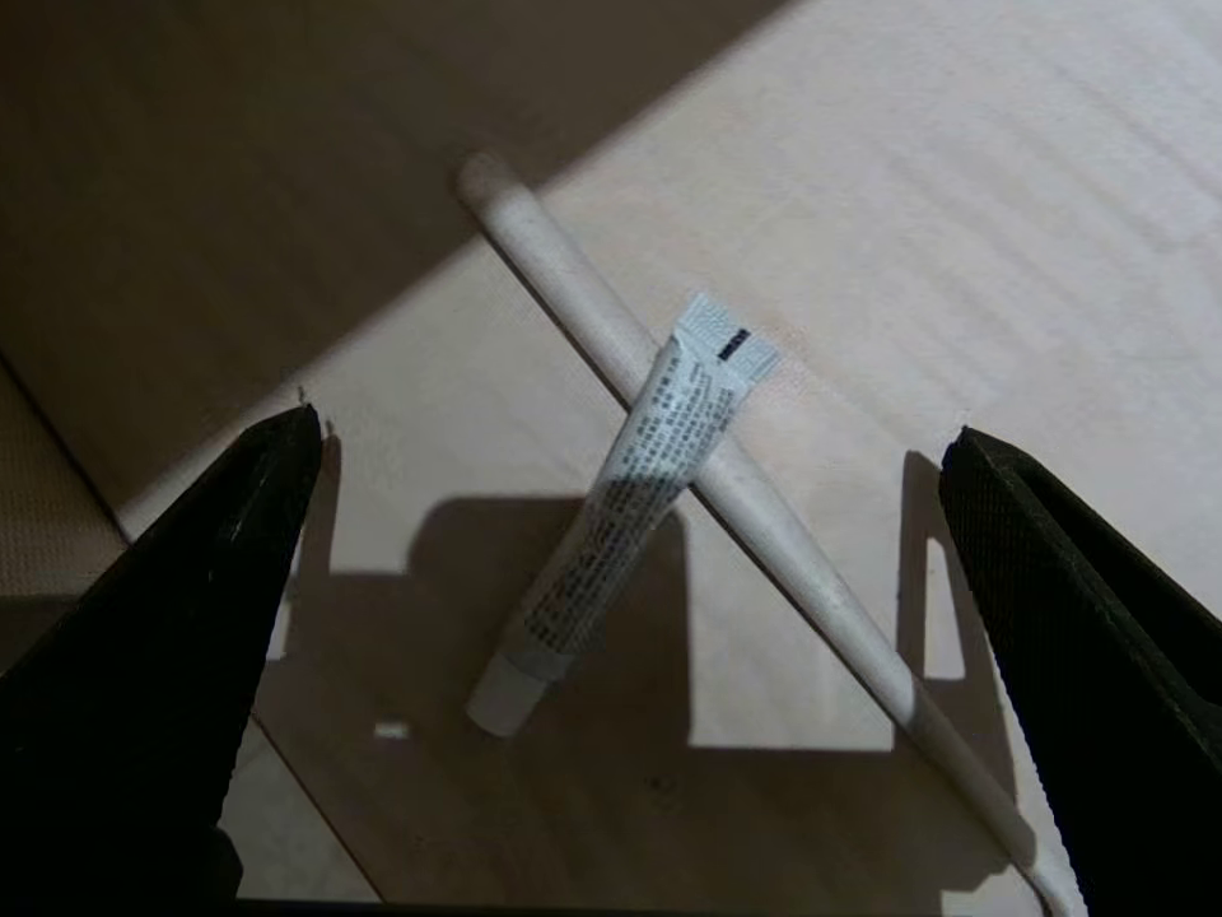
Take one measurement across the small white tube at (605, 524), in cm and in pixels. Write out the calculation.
Real size ≈ 8.0 cm
Opposite edges: (475, 720), (738, 325)
Apparent size = sqrt((738 - 475)^2 + (720 - 325)^2) = 475 px
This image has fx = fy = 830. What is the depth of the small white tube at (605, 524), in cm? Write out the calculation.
Depth = focal length * real size / apparent size = 830 * 8.0 / 475 = 14.0 cm
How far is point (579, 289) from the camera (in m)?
0.143
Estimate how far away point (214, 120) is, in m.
0.149
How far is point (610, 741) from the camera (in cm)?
13.6
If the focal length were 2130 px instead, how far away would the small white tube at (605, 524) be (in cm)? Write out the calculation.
Depth = focal length * real size / apparent size = 2130 * 8.0 / 475 = 35.9 cm
